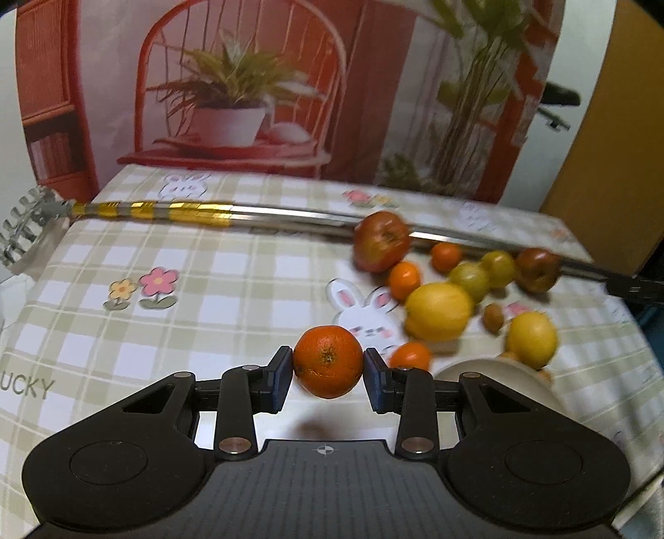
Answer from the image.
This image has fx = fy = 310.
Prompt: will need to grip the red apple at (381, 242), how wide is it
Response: ~2.3in

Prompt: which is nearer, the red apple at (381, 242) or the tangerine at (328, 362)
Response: the tangerine

